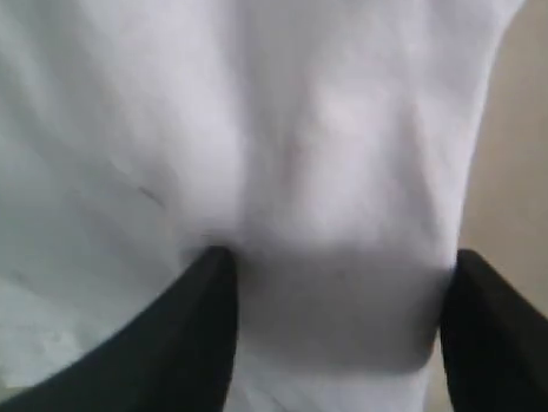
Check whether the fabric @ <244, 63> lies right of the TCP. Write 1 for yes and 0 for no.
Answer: 0
